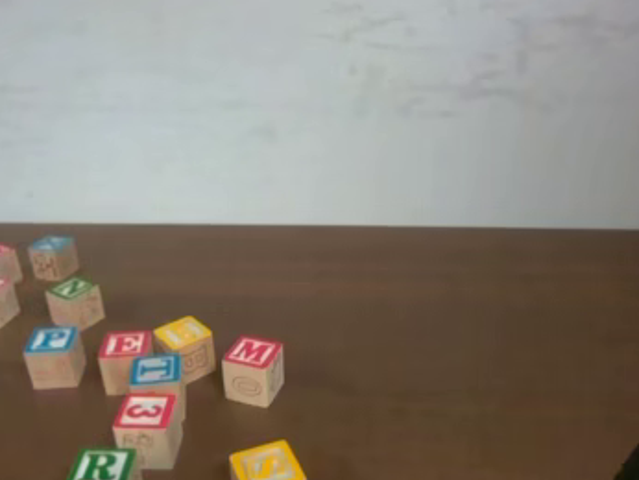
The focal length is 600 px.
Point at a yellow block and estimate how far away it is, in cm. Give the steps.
Pixel: (266, 469)
Opposite edges: (238, 477), (297, 460)
Size in the image = √((297 - 238)² + (477 - 460)²) = 61 px
Real size ≈ 3.0 cm
Depth = focal length · real size / size in the image = 600 · 3.0 / 61 = 29.5 cm
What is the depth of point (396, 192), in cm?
60.3
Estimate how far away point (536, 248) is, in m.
0.562
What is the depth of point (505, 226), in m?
0.607
